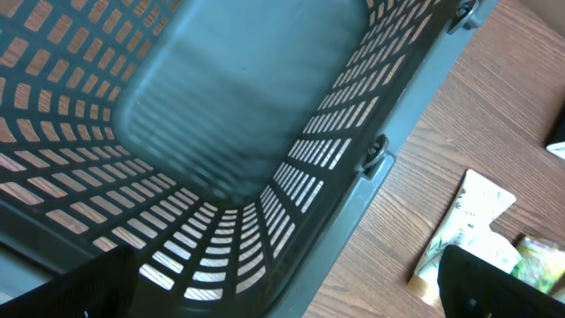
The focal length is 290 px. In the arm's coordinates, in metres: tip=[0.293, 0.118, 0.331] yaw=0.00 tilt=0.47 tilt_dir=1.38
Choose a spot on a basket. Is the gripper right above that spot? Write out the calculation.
Basket: pixel (208, 118)
Spot straight below the gripper: (261, 183)
Offset right in the picture ≈ -0.077 m
Offset up in the picture ≈ 0.093 m
Picture right, in the arm's axes = (cos(yaw), sin(yaw)) = (cos(0.00), sin(0.00)) = (1.000, 0.000)
Picture up, in the arm's axes = (-sin(yaw), cos(yaw)) = (0.000, 1.000)
Move = offset right * picture right + offset up * picture up = -0.077 * (1.000, 0.000) + 0.093 * (0.000, 1.000) = (-0.077, 0.093) m
New position = tip + move = (0.293, 0.118) + (-0.077, 0.093) = (0.216, 0.211) m
Length of the move = sqrt((-0.077)^2 + 0.093^2) = 0.121 m
Lined up (within 0.02 m)? 0.121 >= 0.02, so no
